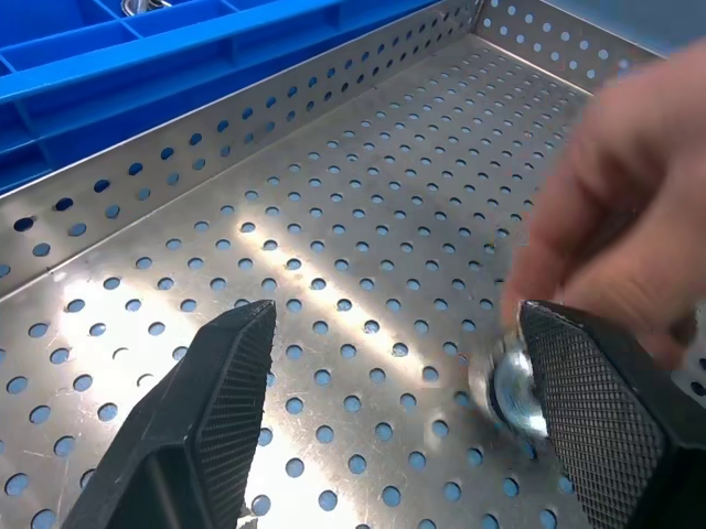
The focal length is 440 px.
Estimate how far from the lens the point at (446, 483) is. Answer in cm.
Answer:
16.0
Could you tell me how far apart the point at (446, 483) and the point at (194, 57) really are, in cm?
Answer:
22.5
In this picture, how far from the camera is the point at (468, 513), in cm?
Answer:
15.5
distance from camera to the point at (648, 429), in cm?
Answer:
6.1
